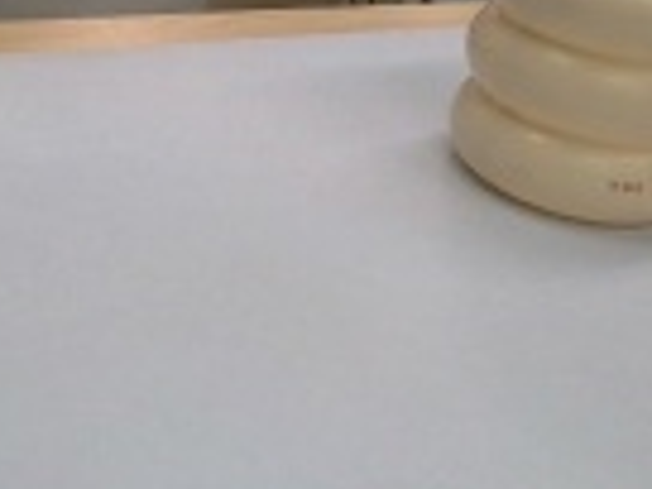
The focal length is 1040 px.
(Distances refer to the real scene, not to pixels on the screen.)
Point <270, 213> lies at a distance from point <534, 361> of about 10.6 centimetres.
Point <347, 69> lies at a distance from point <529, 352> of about 22.6 centimetres.
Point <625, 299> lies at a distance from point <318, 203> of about 10.9 centimetres.
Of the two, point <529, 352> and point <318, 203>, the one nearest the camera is point <529, 352>.
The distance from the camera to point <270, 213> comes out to 37.9 centimetres.
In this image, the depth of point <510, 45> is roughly 39.4 centimetres.
